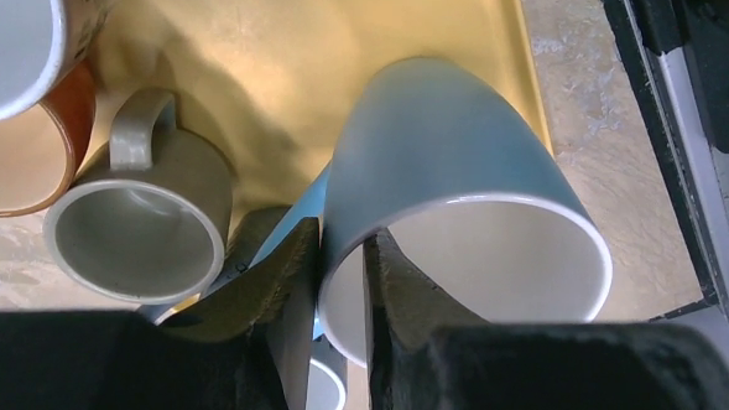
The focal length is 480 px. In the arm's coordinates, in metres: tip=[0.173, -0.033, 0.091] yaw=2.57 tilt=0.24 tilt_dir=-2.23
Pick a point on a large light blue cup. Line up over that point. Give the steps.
Large light blue cup: pixel (438, 164)
Where the gripper would land: (344, 103)
Error right in the picture ≈ 0.025 m
Error up in the picture ≈ 0.031 m (measured in the arm's xy plane; from this camera angle, the point appears below the landing spot)
Picture right, in the arm's axes = (cos(yaw), sin(yaw)) = (cos(2.57), sin(2.57)) = (-0.841, 0.541)
Picture up, in the arm's axes = (-sin(yaw), cos(yaw)) = (-0.541, -0.841)
Move = error right × picture right + error up × picture up = 0.025 × (-0.841, 0.541) + 0.031 × (-0.541, -0.841) = (-0.038, -0.013) m
Target = tip + move = (0.173, -0.033) + (-0.038, -0.013) = (0.135, -0.046) m
Distance to move = √((-0.038)² + (-0.013)²) = 0.040 m
Lined up to begin with (within 0.02 m)? 0.040 ≥ 0.02, so no
